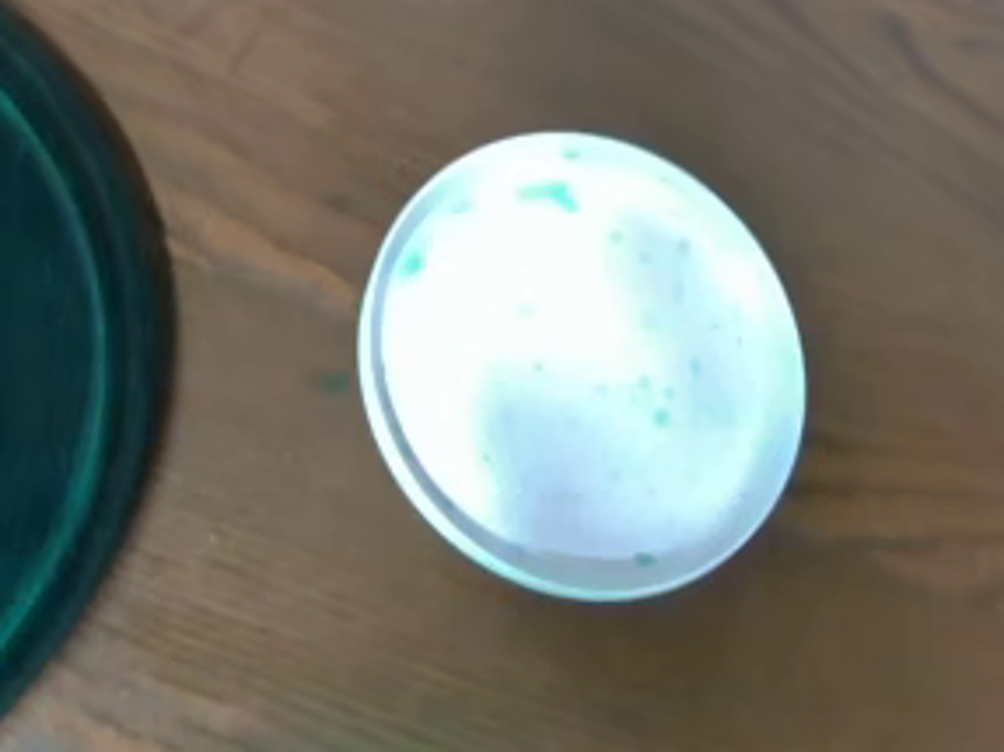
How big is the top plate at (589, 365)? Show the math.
Real size ~ 18.9 cm
Edges: (582, 134), (582, 599)
Size in the image = 599 - 134 = 465 px
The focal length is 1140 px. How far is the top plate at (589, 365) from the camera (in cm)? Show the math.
Distance from the camera = focal length * real size / size in the image = 1140 * 18.9 / 465 = 46.3 cm
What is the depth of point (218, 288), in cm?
43.5
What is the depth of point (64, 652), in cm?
38.0
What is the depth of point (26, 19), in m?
0.442
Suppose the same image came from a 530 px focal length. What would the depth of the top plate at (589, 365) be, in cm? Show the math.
Distance from the camera = focal length * real size / size in the image = 530 * 18.9 / 465 = 21.5 cm
